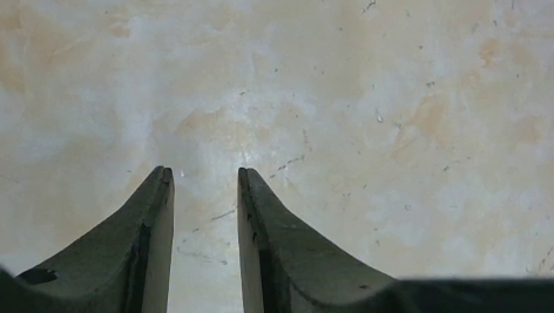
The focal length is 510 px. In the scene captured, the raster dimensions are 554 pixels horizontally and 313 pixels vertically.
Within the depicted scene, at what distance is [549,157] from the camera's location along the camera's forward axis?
11.53 inches

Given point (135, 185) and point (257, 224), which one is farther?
point (135, 185)

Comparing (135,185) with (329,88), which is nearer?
(135,185)

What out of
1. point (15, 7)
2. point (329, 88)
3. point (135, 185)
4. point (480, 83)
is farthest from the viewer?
point (480, 83)

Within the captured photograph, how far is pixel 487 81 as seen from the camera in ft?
0.884

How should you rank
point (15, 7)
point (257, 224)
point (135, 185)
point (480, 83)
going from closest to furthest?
point (257, 224), point (15, 7), point (135, 185), point (480, 83)

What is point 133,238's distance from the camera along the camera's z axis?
0.091 m

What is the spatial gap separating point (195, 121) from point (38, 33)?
2.74 inches

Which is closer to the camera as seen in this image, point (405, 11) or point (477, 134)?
point (405, 11)

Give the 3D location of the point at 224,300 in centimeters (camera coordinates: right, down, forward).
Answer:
(-2.3, 6.1, 21.9)

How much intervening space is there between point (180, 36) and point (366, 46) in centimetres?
8.8

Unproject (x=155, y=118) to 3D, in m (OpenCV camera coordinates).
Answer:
(-0.049, -0.015, 0.197)

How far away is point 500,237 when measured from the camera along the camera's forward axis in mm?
283

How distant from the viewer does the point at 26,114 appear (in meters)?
0.176

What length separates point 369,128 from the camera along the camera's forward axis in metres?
0.242

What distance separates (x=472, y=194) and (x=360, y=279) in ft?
0.691

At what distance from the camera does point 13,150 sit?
0.575ft

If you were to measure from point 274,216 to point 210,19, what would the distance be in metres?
0.119

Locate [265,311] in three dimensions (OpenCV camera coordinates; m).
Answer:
(-0.002, 0.027, 0.090)

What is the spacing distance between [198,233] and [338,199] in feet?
0.219

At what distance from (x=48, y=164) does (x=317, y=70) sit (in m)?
0.120

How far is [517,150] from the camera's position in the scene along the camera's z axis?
28.2 centimetres

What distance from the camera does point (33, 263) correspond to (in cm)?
18.3
